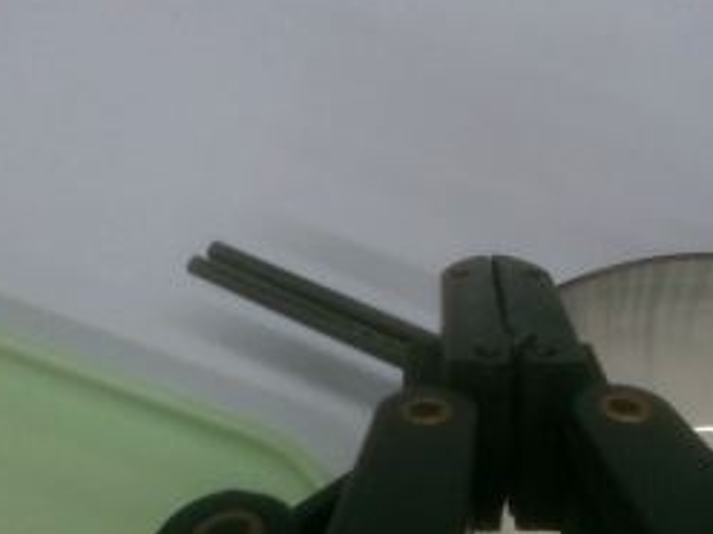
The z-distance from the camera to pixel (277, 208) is 18.5 cm.
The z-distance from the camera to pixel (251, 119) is 19.6 cm.
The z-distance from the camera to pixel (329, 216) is 18.3 cm.
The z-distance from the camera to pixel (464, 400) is 7.1 cm.
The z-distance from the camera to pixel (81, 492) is 16.0 cm.
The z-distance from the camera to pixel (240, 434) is 15.8 cm.
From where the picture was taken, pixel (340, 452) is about 15.8 cm away.
